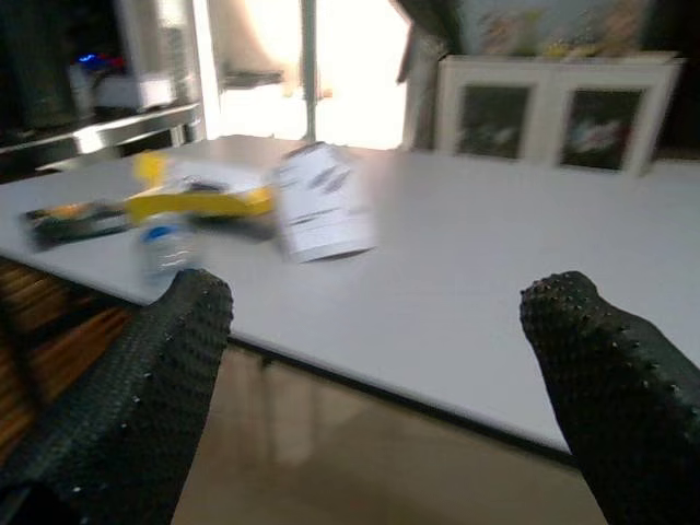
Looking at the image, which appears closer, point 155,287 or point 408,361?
point 408,361

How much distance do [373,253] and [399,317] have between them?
0.12m

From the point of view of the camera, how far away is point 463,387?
11.07 inches

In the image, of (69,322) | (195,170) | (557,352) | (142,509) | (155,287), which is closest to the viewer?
(142,509)

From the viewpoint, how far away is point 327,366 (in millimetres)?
301

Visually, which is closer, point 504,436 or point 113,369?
point 113,369

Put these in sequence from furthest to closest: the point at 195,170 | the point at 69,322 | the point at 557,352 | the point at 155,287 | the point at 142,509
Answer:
1. the point at 69,322
2. the point at 195,170
3. the point at 155,287
4. the point at 557,352
5. the point at 142,509

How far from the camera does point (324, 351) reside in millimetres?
314

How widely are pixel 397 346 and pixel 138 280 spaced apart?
248mm

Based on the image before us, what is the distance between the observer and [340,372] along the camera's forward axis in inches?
11.68

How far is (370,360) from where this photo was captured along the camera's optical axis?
30.6 cm

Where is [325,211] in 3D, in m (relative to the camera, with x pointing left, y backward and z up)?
(0.028, -0.457, 0.047)

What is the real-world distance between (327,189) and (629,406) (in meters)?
0.41

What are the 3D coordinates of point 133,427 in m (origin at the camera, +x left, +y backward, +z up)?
(0.029, -0.058, -0.022)

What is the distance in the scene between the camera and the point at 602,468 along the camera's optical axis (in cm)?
7.3

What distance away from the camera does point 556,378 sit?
86 millimetres

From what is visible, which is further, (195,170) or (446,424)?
(195,170)

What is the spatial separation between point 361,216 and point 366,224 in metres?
0.01

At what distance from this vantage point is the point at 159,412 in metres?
0.06

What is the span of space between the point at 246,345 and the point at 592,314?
28.4cm

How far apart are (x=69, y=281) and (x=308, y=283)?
0.23 meters

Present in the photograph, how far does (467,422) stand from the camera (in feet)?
0.85

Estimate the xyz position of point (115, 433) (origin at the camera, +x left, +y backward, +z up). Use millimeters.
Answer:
(30, -55, -22)
